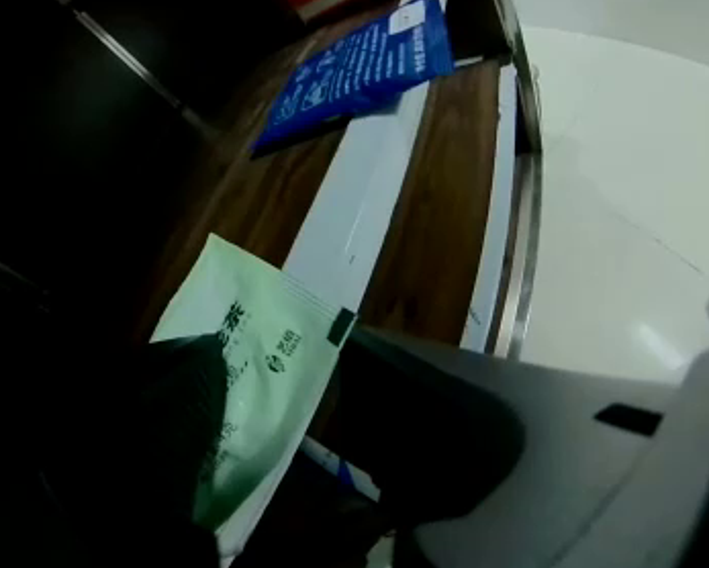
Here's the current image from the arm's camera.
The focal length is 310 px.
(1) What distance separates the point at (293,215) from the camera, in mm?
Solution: 131 mm
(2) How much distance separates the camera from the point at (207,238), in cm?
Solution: 15.7 cm
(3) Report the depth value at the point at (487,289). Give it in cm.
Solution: 38.0 cm
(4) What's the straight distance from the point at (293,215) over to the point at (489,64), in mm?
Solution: 599 mm
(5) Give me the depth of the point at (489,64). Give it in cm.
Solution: 49.1 cm
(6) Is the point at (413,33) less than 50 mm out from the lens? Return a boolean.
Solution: False
